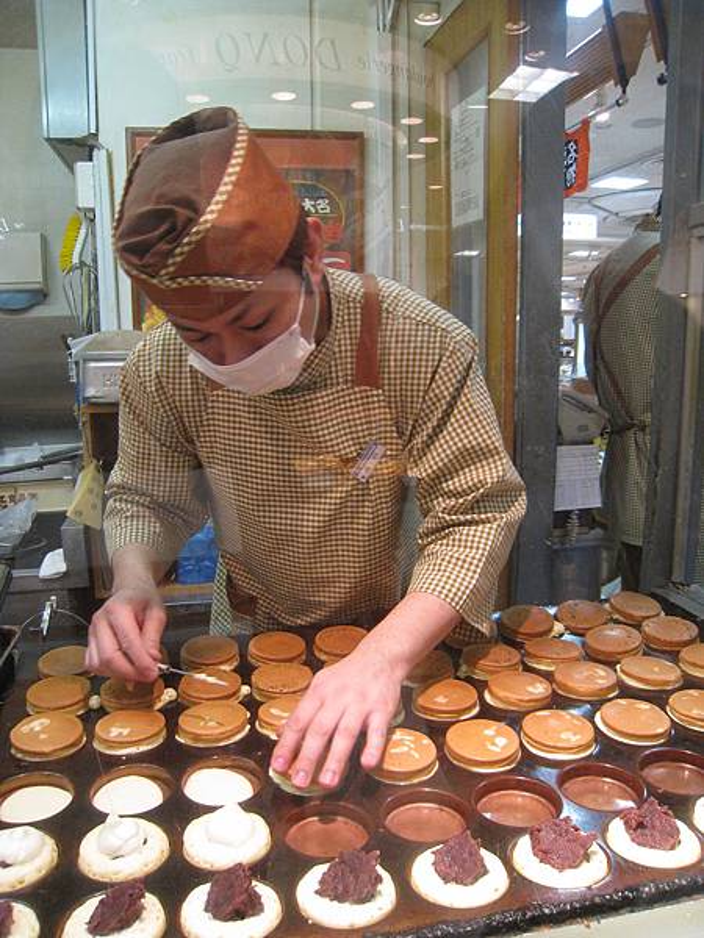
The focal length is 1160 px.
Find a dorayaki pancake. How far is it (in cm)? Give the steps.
Pixel: (47, 737)
Endpoints: (10, 741), (83, 732)
Apparent size = sqrt((83 - 10)^2 + (741 - 732)^2) = 74 px
True size ≈ 8.0 cm
Depth = focal length * true size / apparent size = 1160 * 8.0 / 74 = 125.4 cm
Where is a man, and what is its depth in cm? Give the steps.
Pixel: (294, 441)
Endpoints: (186, 118), (379, 755)
Apparent size = sqrt((379 - 186)^2 + (755 - 118)^2) = 666 px
True size ≈ 79.1 cm
Depth = focal length * true size / apparent size = 1160 * 79.1 / 666 = 137.8 cm
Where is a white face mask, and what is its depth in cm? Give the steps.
Pixel: (265, 360)
Endpoints: (213, 380), (315, 333)
Apparent size = sqrt((315 - 213)^2 + (380 - 333)^2) = 112 px
True size ≈ 12.2 cm
Depth = focal length * true size / apparent size = 1160 * 12.2 / 112 = 126.4 cm
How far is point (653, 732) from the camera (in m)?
1.273
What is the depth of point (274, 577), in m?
1.556
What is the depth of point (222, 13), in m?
1.609
